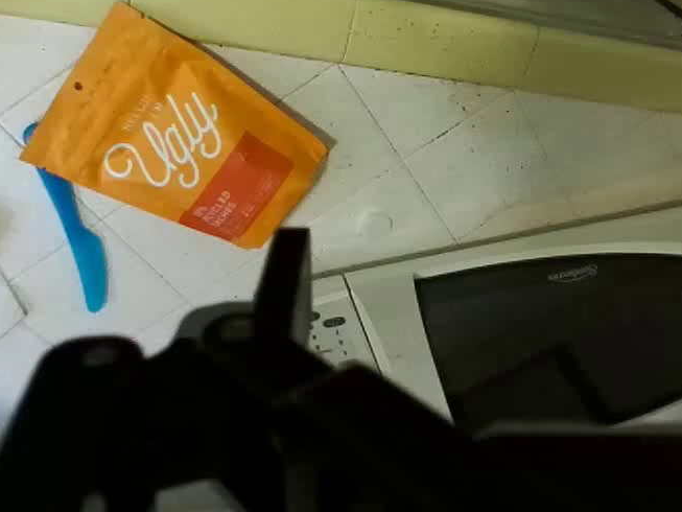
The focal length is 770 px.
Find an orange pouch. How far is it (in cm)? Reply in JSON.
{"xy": [181, 136], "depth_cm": 52.0}
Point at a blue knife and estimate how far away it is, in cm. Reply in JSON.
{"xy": [76, 240], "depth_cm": 59.3}
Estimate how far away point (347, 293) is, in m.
0.63
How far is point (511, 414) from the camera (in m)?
0.53
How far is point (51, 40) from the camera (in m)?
0.52
